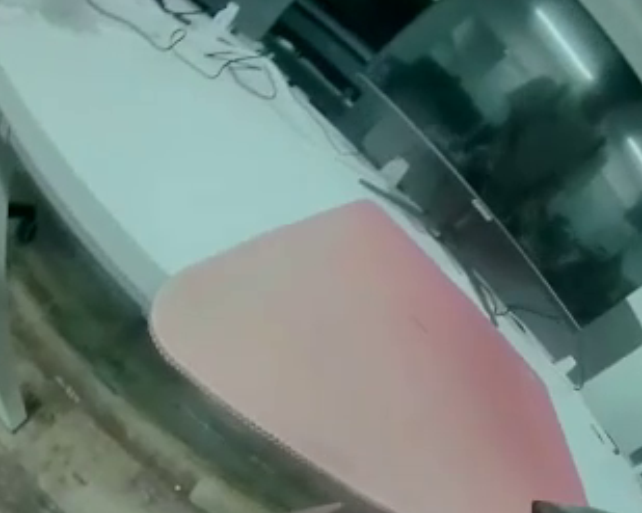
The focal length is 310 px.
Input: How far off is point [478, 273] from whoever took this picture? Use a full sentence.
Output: In camera coordinates, point [478, 273] has a depth of 65.8 cm.
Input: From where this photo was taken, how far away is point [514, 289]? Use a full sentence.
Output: The distance between the lens and point [514, 289] is 62.5 cm.
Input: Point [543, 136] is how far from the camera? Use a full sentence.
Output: Along the camera's viewing axis, point [543, 136] is 44.6 cm out.
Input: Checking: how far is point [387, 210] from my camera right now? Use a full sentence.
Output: The depth at point [387, 210] is 52.3 cm.
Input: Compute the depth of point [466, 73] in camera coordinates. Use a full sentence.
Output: Point [466, 73] is at a depth of 48.1 cm.
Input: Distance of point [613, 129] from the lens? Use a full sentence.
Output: Point [613, 129] is at a depth of 38.9 cm.
